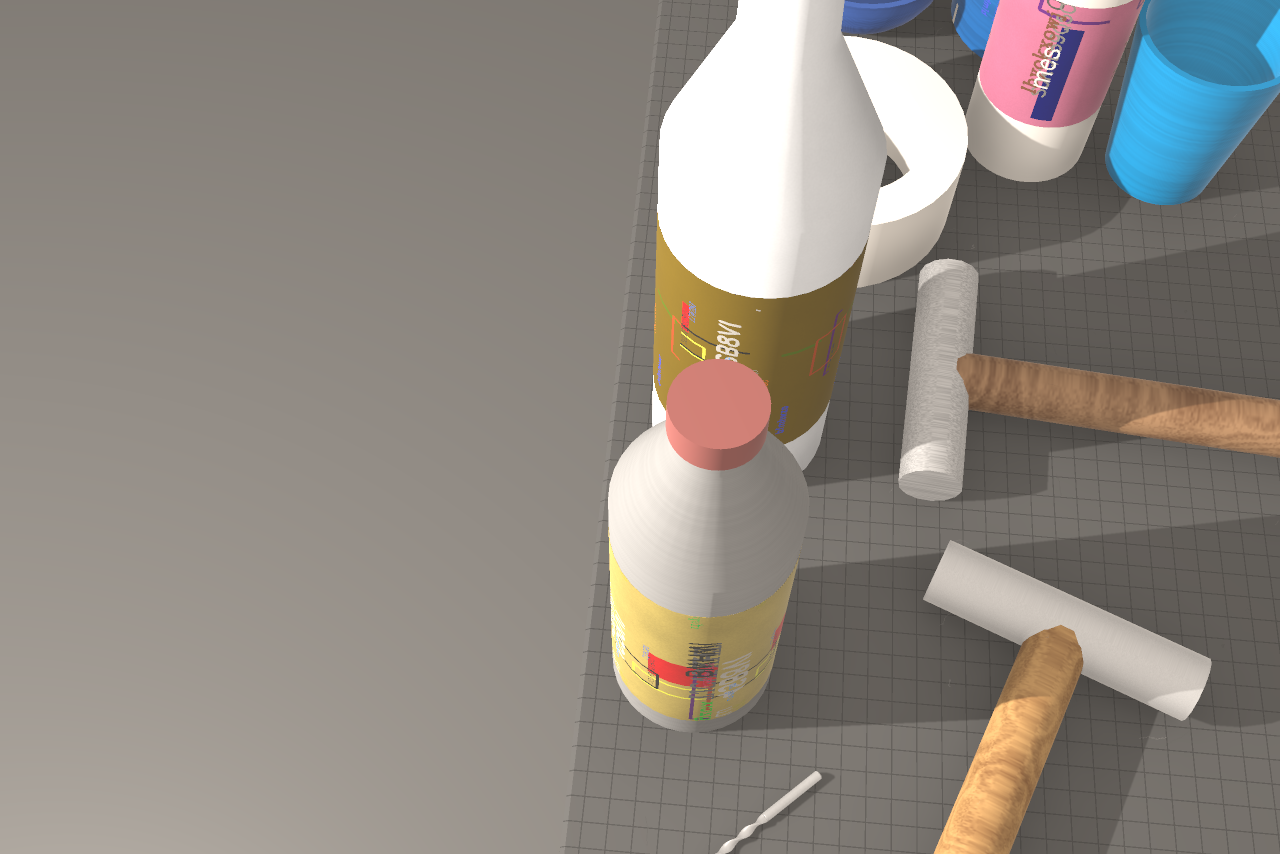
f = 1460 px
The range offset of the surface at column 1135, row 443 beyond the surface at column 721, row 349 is 11 centimeters.
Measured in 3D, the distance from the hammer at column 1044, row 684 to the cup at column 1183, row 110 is 27 centimeters.
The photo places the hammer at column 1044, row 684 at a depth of 56 centimeters.
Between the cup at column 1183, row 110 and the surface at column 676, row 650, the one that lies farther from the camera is the cup at column 1183, row 110.
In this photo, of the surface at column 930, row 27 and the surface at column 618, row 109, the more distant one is the surface at column 618, row 109.
